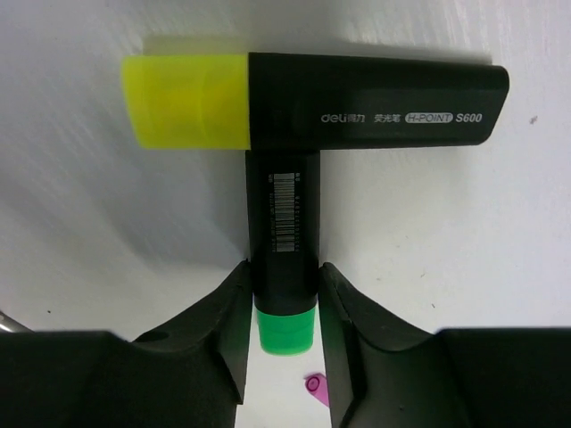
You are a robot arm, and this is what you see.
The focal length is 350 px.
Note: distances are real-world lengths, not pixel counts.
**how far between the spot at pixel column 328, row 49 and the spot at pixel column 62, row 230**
11.8 cm

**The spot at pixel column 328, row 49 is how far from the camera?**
9.8 cm

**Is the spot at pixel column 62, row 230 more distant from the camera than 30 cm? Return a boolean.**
False

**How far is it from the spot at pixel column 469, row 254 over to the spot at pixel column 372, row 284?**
4.4 cm

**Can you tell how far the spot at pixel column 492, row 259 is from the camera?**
15.4 cm

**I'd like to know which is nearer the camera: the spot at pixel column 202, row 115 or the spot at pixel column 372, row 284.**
The spot at pixel column 202, row 115

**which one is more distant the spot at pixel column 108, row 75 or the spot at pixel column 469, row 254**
The spot at pixel column 469, row 254

